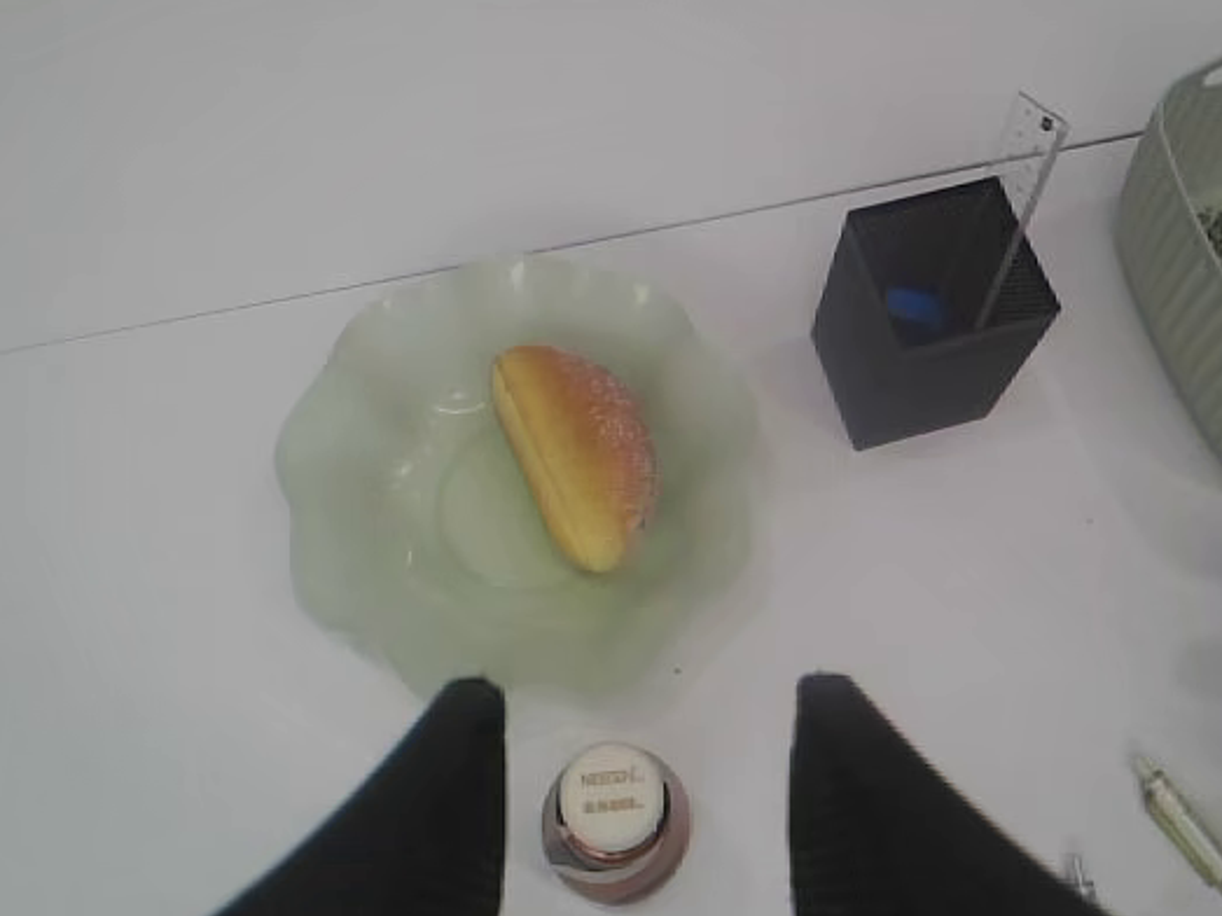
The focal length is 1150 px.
Question: will need to grip the plate at (349, 498), how wide is it
Answer: 21.0 cm.

Question: what depth is the blue sharpener at (919, 311) at
Answer: 55.2 cm.

